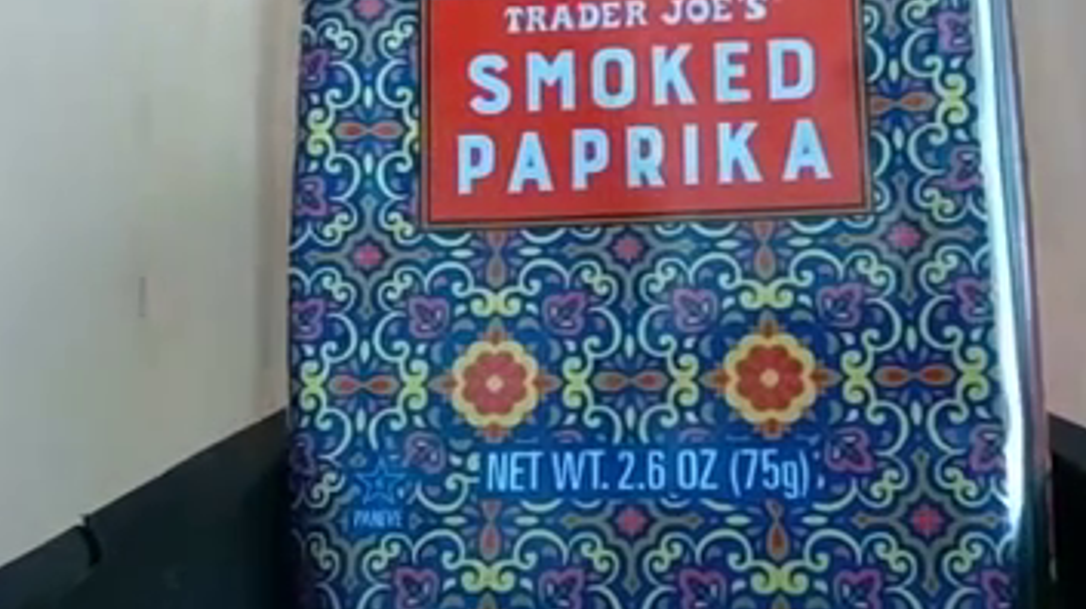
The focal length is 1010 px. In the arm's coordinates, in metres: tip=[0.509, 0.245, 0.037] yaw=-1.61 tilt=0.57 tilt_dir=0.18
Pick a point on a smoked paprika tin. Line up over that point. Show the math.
Smoked paprika tin: pixel (666, 355)
Going straight down, the gripper lands at: (674, 447)
Gap right in the image ≈ 0.001 m
Gap up in the image ≈ 0.006 m
Image right, in the arm's axes = (cos(yaw), sin(yaw)) = (cos(-1.61), sin(-1.61)) = (-0.039, -0.999)
Image up, in the arm's axes = (-sin(yaw), cos(yaw)) = (0.999, -0.039)
Move = gap right · image right + gap up · image up = 0.001 · (-0.039, -0.999) + 0.006 · (0.999, -0.039) = (0.006, -0.001) m
Goal = tip + move = (0.509, 0.245) + (0.006, -0.001) = (0.515, 0.244) m
Distance to move = √(0.006² + (-0.001)²) = 0.006 m
Lined up already (within 0.02 m)? 0.006 < 0.02, so yes
